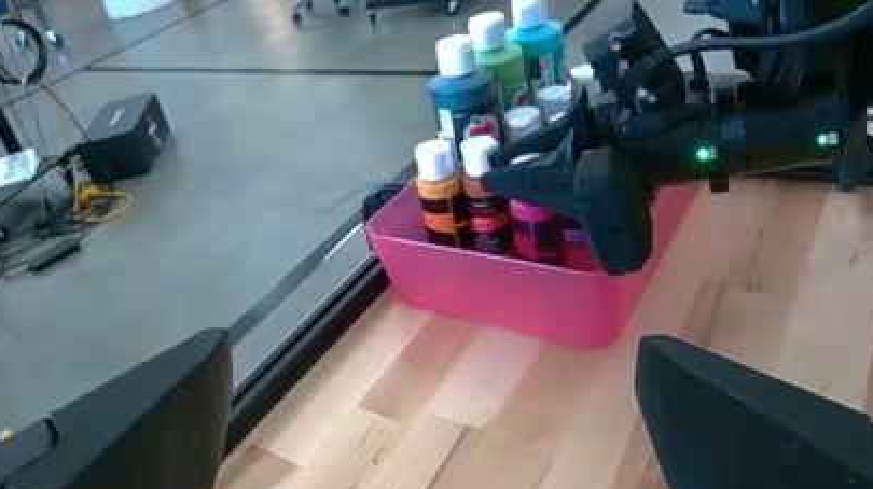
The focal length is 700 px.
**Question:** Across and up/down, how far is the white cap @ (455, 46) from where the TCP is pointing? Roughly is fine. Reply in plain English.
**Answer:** You'd go 5cm right and 1cm up.

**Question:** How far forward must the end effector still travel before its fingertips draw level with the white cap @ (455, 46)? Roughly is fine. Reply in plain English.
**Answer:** About 42cm along the axis.

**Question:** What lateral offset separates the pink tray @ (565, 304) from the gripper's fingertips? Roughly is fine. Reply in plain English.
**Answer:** That's 11cm right.

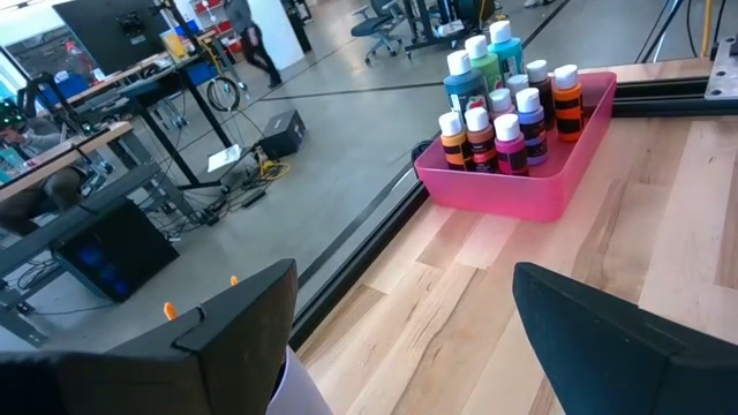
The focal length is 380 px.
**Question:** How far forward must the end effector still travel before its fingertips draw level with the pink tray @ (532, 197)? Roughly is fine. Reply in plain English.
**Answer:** About 29cm along the axis.

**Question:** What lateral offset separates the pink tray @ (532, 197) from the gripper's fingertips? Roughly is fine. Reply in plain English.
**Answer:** That's 16cm right.

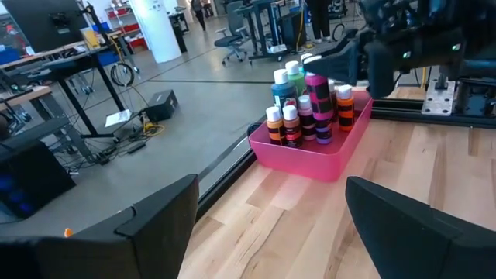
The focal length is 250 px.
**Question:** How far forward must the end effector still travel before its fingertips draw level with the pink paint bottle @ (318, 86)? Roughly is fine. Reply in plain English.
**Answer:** About 39cm along the axis.

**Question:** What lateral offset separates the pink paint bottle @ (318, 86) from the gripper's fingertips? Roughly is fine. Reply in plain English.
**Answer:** That's 12cm right.

